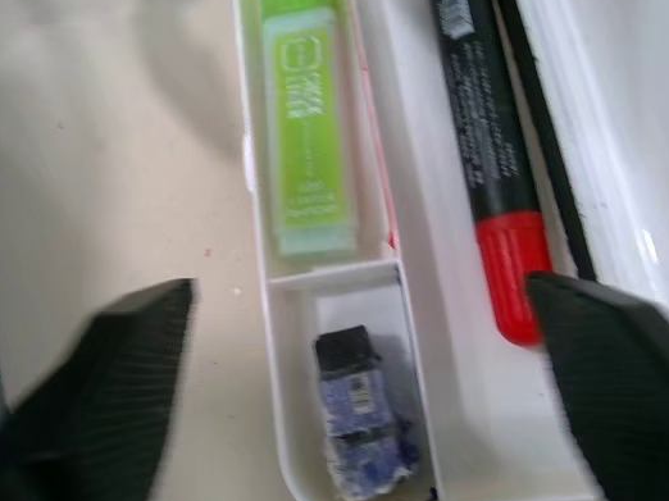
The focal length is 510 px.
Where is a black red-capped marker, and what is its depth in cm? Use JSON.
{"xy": [486, 135], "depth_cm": 14.7}
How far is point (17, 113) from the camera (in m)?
0.20
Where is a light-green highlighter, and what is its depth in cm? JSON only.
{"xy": [300, 108], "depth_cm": 15.6}
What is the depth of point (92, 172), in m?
0.19
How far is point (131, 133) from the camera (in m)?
0.19
